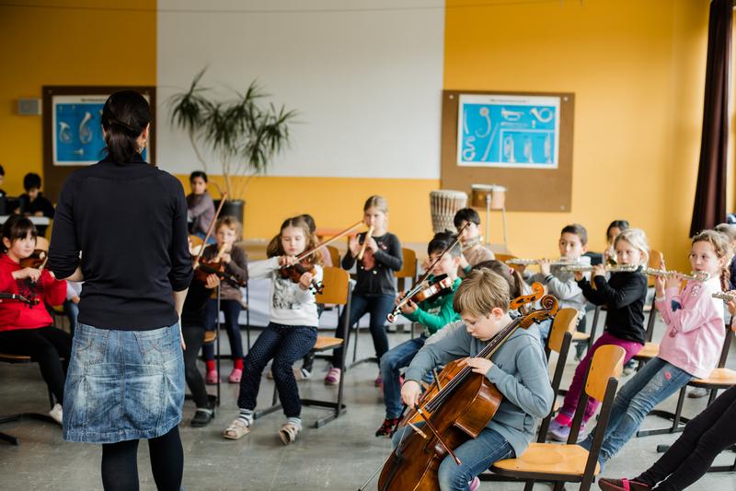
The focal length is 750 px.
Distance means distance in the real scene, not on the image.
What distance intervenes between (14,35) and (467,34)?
4.69 meters

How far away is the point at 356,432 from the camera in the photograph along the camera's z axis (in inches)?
141

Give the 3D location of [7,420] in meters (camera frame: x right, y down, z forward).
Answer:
(-1.74, 0.85, 3.63)

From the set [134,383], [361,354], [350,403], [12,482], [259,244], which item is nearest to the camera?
[134,383]

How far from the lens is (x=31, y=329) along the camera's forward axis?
3.61 meters

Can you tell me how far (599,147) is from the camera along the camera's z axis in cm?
767

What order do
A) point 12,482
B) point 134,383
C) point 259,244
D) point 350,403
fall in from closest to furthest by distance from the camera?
1. point 134,383
2. point 12,482
3. point 350,403
4. point 259,244

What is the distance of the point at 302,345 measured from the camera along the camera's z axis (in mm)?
3516

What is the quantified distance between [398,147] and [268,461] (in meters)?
4.99

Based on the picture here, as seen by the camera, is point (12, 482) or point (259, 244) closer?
point (12, 482)

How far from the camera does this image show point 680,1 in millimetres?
7465

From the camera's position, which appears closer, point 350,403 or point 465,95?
point 350,403

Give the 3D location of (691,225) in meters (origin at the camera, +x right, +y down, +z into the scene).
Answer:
(3.17, -0.20, 7.37)

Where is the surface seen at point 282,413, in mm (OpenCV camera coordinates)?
(-438, 862, 3865)

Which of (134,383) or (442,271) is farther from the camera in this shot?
(442,271)

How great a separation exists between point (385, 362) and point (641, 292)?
1202mm

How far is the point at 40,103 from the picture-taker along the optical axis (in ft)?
25.7

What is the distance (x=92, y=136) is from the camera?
7852 mm

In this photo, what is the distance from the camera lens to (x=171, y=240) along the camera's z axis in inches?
82.9

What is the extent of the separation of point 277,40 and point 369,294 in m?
4.23

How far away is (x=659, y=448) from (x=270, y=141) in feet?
17.3

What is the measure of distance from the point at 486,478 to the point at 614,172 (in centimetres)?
572

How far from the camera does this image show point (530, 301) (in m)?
2.35
